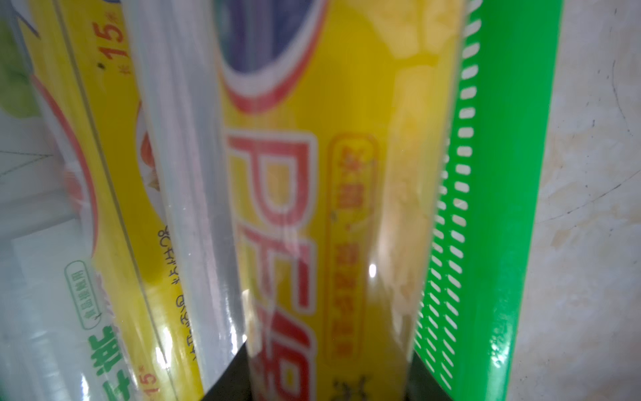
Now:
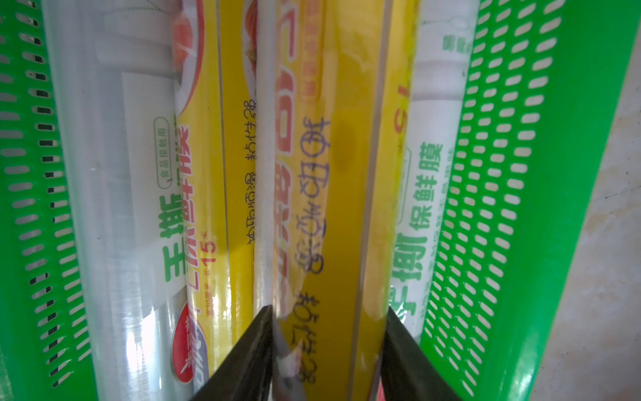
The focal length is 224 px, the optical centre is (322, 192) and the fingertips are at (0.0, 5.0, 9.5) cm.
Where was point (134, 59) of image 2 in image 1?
[26, 221]
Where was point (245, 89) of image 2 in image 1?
[157, 219]
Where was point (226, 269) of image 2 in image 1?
[171, 394]
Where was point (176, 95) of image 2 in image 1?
[83, 240]
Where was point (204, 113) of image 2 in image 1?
[113, 259]
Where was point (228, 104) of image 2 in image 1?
[137, 242]
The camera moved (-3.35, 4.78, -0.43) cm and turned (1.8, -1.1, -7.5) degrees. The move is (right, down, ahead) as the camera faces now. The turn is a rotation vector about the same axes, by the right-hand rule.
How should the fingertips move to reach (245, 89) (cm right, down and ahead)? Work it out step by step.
Same point in image 1: (157, 219)
Lens distortion: small
With the camera's turn undone = (157, 219) rotated by (-1.8, 1.1, 7.5) degrees = (161, 204)
Disparity in y = 204 - 89 = 115 px
Pixels from centre = 204 - 192 = 12 px
Depth = (focal length * move down - pixels from centre * move ahead) / disparity = (224 * 4.78 - 12 * (-0.43)) / 115 = (1070.72 - (-5.16)) / 115 = 1075.88 / 115 = 9.4 cm
Right of the camera ~ -3.2 cm
Down from the camera ~ -4.0 cm
Offset = (right, down, depth) - fingertips = (-3.2, -4.0, 9.4) - (0.0, 5.0, 9.5) = (-3.2, -9.0, -0.1) cm
Between the fingers? no
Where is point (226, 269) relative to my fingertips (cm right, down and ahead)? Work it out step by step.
Same point in image 1: (171, 394)
Lens distortion: small
With the camera's turn undone = (171, 394) rotated by (-1.8, 1.1, 7.5) degrees = (147, 382)
Disparity in y = 382 - 269 = 113 px
Pixels from centre = 382 - 192 = 190 px
Depth = (focal length * move down - pixels from centre * move ahead) / disparity = (224 * 4.78 - 190 * (-0.43)) / 113 = (1070.72 - (-81.7)) / 113 = 1152.42 / 113 = 10.2 cm
Right of the camera ~ -4.4 cm
Down from the camera ~ 3.3 cm
Offset = (right, down, depth) - fingertips = (-4.4, 3.3, 10.2) - (0.0, 5.0, 9.5) = (-4.4, -1.7, 0.7) cm
Between the fingers? maybe
